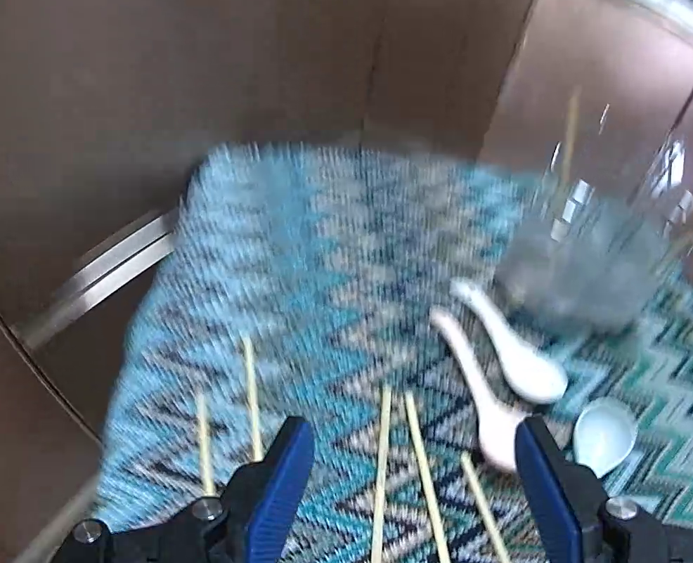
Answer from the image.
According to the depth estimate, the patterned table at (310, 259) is 37.1cm from the camera.
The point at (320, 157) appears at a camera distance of 47.6cm.
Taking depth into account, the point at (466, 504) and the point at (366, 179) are 33.5cm apart.
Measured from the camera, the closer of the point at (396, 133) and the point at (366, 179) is the point at (366, 179).
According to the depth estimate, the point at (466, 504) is 24.1cm from the camera.
